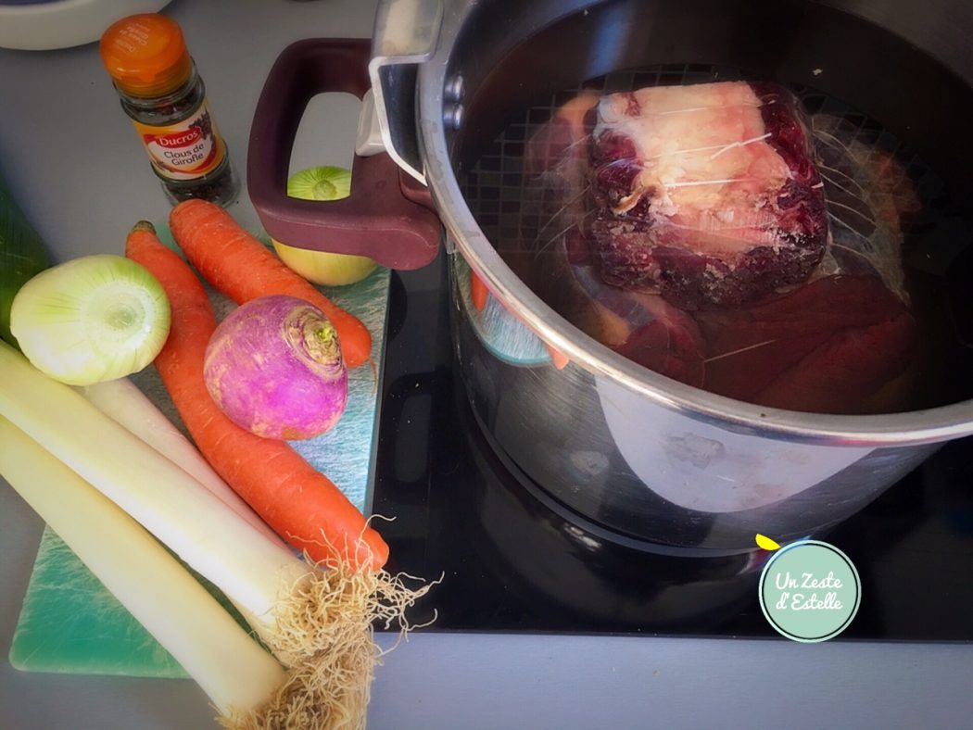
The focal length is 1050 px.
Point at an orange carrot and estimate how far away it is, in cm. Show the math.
Pixel: (236, 446)
Edges: (125, 242), (376, 569)
Size in pixels = √((376 - 125)² + (569 - 242)²) = 412 px
Real size ≈ 18.5 cm
Distance = focal length × real size / size in pixels = 1050 × 18.5 / 412 = 47.1 cm
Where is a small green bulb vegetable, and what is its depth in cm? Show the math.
Pixel: (322, 259)
Edges: (314, 168), (330, 285)
Size in pixels = √((330 - 314)² + (285 - 168)²) = 118 px
Real size ≈ 5.8 cm
Distance = focal length × real size / size in pixels = 1050 × 5.8 / 118 = 51.6 cm
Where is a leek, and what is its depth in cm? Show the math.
Pixel: (167, 442)
Edges: (94, 383), (284, 543)
Size in pixels = √((284 - 94)² + (543 - 383)²) = 248 px
Real size ≈ 11.1 cm
Distance = focal length × real size / size in pixels = 1050 × 11.1 / 248 = 47.0 cm
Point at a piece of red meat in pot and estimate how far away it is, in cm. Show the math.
Pixel: (705, 193)
Edges: (590, 156), (826, 230)
Size in pixels = √((826 - 590)² + (230 - 156)²) = 247 px
Real size ≈ 10.3 cm
Distance = focal length × real size / size in pixels = 1050 × 10.3 / 247 = 43.8 cm
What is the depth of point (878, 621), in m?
0.450
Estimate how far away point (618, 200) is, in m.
0.438
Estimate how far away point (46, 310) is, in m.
0.445
